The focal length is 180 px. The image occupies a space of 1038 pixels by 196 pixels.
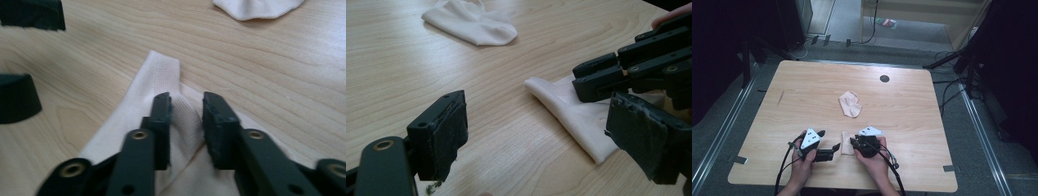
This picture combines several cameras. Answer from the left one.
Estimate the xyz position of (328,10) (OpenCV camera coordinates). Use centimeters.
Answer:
(12.7, -7.1, 14.4)

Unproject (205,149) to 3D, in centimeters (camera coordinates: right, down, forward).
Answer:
(1.7, 2.8, 9.4)

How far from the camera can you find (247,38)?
144 millimetres

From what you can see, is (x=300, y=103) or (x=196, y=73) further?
(x=196, y=73)

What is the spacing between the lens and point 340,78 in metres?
0.112

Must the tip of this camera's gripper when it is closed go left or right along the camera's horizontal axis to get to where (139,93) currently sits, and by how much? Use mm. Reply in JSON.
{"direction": "left", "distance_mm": 28}

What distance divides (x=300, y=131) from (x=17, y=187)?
0.581 feet

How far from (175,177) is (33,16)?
0.148 m

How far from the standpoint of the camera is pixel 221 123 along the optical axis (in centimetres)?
7.0

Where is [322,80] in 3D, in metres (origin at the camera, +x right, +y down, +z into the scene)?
(0.097, -0.011, 0.114)

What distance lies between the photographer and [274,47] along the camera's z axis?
13.4 cm

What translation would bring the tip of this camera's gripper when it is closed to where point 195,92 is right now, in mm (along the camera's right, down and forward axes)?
(7, -11, 13)

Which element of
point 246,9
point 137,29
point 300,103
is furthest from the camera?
point 137,29

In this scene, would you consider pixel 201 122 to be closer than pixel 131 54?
Yes

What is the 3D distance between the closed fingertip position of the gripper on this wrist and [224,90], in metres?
0.032

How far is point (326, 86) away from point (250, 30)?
69 mm

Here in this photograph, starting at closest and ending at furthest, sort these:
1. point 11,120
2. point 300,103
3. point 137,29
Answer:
point 11,120, point 300,103, point 137,29

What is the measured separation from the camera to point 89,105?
137 millimetres

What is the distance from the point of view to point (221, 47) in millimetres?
143

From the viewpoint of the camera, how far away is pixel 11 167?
12.1 centimetres

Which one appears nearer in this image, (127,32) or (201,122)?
(201,122)

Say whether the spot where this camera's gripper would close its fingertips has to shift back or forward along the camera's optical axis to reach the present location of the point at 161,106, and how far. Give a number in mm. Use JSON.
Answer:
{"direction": "back", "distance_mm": 31}

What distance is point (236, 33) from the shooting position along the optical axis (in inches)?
5.85

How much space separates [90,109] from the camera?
0.135 metres

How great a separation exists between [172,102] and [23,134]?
12.2cm

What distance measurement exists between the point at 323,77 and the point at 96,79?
167 millimetres
